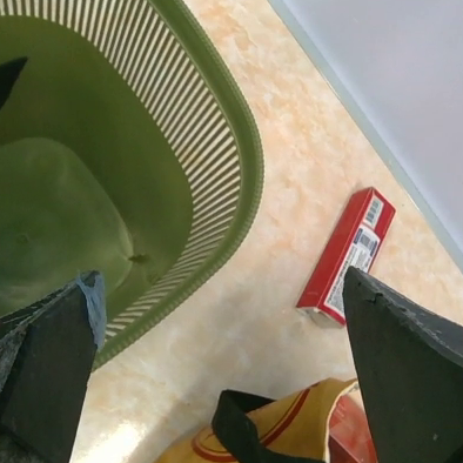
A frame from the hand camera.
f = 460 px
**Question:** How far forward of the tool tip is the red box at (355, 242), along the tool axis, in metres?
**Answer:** 0.260 m more.

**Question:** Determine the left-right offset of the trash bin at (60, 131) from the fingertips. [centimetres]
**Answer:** 18.2 cm left to line up with the trash bin at (60, 131).

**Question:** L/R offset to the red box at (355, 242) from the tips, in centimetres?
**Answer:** Something like 15.2 cm right.

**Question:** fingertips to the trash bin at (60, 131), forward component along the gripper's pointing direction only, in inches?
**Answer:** I'd say 11.9 in.

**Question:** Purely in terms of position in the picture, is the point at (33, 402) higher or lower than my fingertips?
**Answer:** In the picture, the point at (33, 402) appears lower than the fingertips.

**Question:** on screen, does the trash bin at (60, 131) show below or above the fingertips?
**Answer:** In the camera image, the trash bin at (60, 131) is above the fingertips.

